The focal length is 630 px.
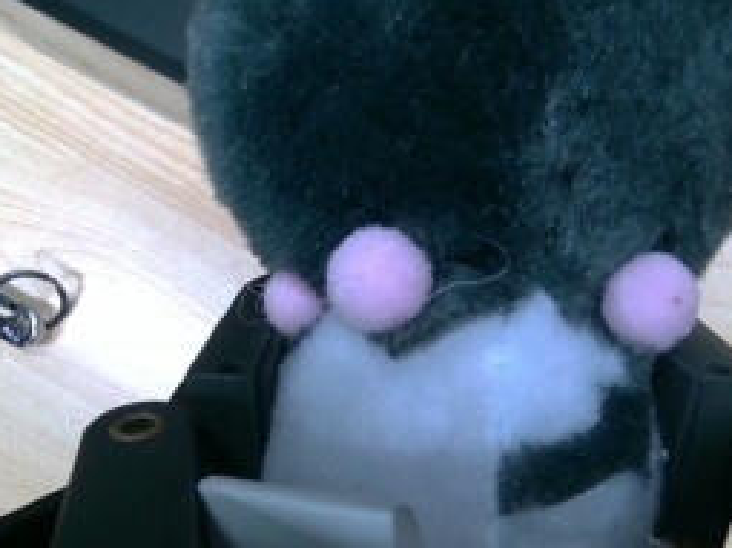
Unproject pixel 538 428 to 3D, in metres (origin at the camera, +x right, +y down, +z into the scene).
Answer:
(0.019, 0.017, 0.066)

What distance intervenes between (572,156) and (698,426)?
37mm

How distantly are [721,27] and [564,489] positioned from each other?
5.1 centimetres

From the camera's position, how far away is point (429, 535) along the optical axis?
6.5 centimetres

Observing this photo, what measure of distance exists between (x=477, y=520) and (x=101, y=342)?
0.242 metres

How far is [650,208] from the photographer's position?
67mm

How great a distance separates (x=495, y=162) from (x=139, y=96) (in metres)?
0.242

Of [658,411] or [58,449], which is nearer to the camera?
[658,411]

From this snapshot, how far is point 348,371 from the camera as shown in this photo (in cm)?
7.3

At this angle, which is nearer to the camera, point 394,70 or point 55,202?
point 394,70

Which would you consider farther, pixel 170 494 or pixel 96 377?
pixel 96 377

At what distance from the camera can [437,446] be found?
6.6 cm

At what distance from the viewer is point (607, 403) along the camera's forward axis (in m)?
0.069

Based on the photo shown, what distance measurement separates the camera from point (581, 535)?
0.067 meters

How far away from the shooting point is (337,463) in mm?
72

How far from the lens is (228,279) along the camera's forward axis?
10.41 inches

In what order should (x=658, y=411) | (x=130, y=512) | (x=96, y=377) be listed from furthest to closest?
(x=96, y=377) → (x=658, y=411) → (x=130, y=512)

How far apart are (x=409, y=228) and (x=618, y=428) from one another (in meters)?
0.033

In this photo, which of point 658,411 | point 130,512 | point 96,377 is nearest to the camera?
point 130,512

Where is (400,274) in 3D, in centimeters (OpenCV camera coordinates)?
(0.4, 0.0, 6.5)

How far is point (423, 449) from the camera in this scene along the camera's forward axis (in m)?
0.067

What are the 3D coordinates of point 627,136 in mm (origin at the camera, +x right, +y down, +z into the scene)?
(27, -14, 63)
